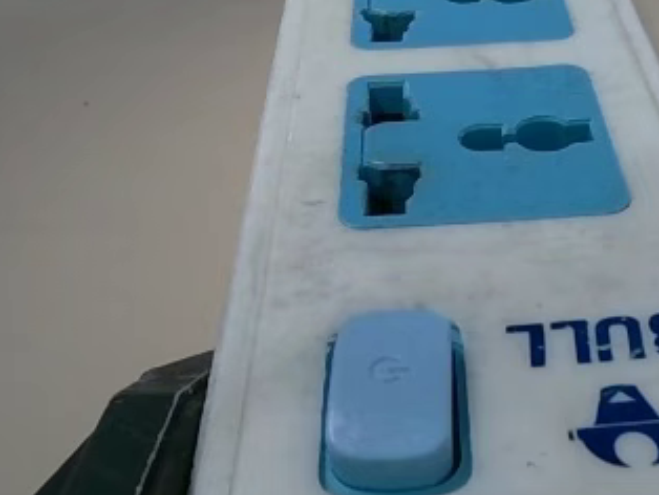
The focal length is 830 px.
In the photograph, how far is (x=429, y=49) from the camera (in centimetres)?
11.5

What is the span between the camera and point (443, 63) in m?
0.112

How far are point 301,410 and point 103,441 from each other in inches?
0.66

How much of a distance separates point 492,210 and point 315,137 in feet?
0.085

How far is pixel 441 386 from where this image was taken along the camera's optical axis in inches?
2.61

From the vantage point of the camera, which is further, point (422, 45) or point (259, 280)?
point (422, 45)

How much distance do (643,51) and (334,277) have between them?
0.060 meters

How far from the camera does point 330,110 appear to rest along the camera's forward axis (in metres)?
0.107

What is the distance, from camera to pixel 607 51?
112 mm

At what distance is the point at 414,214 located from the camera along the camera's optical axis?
3.47 inches

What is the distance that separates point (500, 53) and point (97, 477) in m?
0.077

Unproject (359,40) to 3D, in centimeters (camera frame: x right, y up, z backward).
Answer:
(0.5, 2.9, -11.9)

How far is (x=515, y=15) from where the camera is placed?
12.2 centimetres

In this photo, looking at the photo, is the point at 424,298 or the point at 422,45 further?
the point at 422,45

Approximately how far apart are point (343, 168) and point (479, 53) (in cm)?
3.1

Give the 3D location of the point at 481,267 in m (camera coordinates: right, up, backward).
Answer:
(0.015, -0.002, -0.080)

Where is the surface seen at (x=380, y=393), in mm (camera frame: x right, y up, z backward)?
(4, -12, -67)

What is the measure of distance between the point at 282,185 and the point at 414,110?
0.021 m

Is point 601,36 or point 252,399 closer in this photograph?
point 252,399

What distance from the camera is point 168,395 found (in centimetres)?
7.8

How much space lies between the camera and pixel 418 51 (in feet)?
0.377
